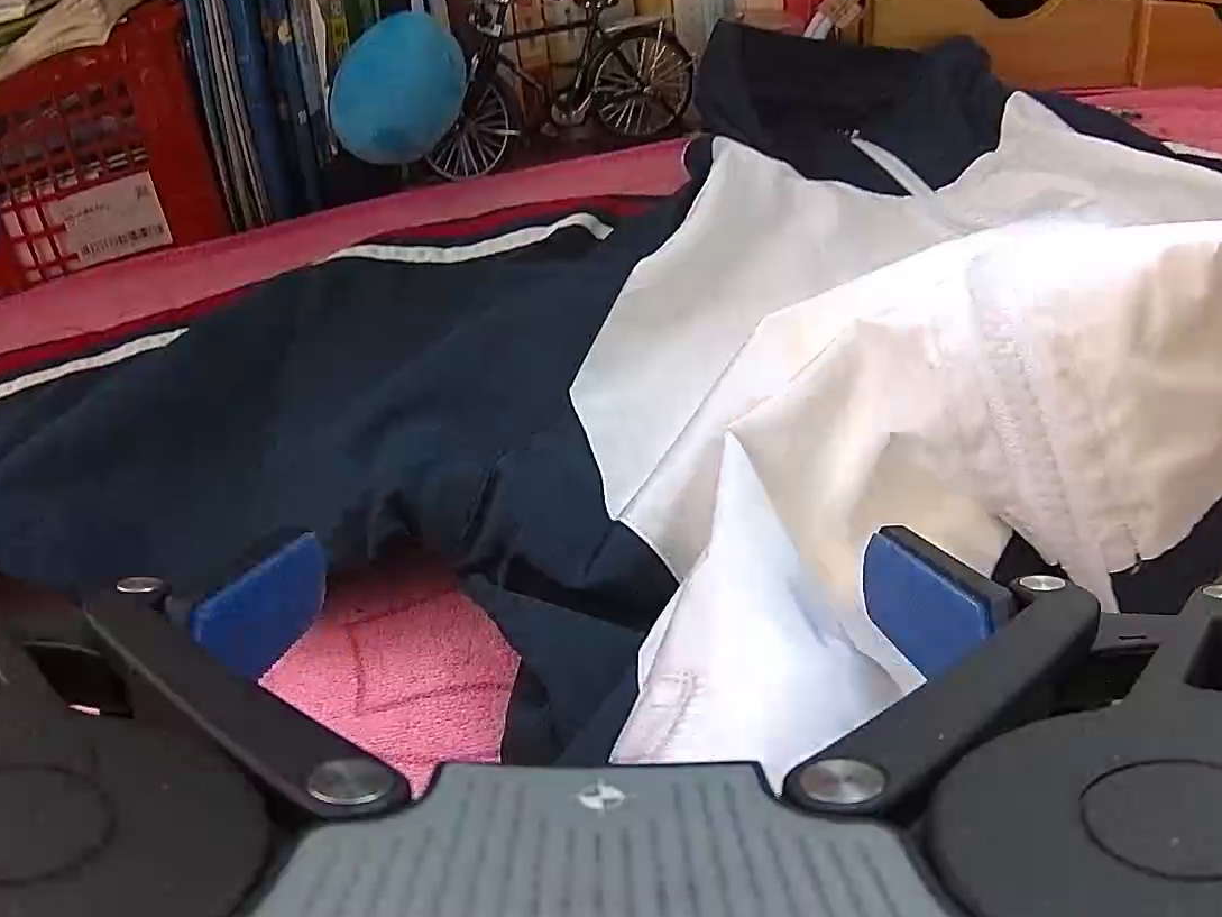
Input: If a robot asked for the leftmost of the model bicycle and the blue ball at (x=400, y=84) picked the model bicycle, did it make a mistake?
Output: Yes
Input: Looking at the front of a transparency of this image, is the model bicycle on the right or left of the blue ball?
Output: Right
